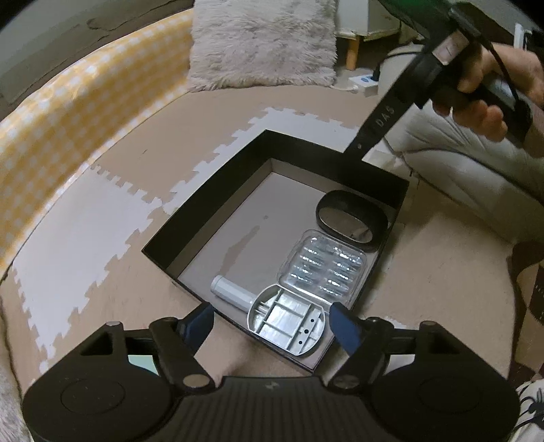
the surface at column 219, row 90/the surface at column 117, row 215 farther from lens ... The surface at column 219, row 90
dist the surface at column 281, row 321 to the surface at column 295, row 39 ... 54.6 cm
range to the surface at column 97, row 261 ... 29.1 cm
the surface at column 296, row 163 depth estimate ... 29.1 cm
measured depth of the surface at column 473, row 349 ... 18.1 cm
